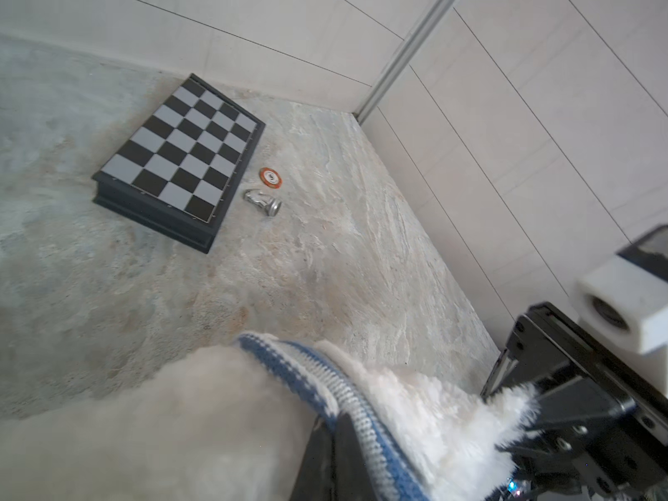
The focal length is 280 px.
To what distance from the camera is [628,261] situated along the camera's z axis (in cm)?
12.8

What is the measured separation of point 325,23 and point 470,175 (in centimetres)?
45.5

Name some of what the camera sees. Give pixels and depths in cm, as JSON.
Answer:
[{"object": "hem", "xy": [326, 381], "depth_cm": 9.7}]

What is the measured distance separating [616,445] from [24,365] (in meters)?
0.421

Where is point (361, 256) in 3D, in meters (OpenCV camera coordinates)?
(0.051, 0.014, 0.534)

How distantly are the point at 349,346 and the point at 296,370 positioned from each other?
0.328 m

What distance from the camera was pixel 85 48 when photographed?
1.339ft

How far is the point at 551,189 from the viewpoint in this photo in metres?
0.614

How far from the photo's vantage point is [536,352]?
0.593 ft

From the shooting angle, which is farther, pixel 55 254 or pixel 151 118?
pixel 151 118

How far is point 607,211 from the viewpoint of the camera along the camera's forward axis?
0.563m

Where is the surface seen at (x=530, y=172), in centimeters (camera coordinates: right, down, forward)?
(43.6, -15.9, 63.3)

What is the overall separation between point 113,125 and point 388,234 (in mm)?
497

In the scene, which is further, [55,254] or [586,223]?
[586,223]

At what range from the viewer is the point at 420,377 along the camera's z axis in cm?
14.0

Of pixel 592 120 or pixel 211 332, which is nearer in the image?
pixel 211 332

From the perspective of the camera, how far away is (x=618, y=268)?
0.129 m

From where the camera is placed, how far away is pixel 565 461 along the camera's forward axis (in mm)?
181
